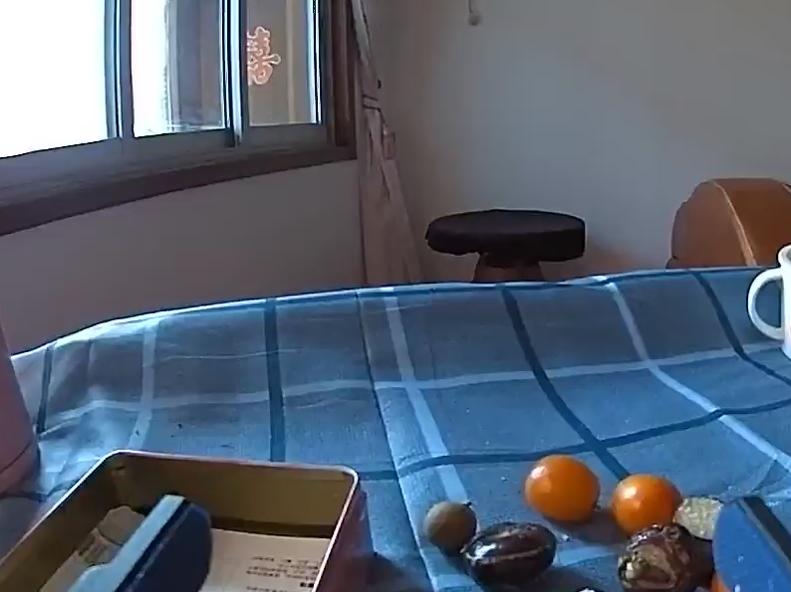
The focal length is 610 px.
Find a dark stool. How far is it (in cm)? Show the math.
Pixel: (507, 242)
Opposite edges: (432, 247), (584, 242)
Size in pixels = √((584 - 432)² + (247 - 242)²) = 152 px
True size ≈ 55.2 cm
Distance = focal length · true size / size in pixels = 610 · 55.2 / 152 = 221.5 cm
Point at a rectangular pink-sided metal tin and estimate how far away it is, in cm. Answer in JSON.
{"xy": [115, 484], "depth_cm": 29.0}
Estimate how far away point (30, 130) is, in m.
1.06
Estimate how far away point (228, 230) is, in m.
1.70
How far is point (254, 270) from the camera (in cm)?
184.8
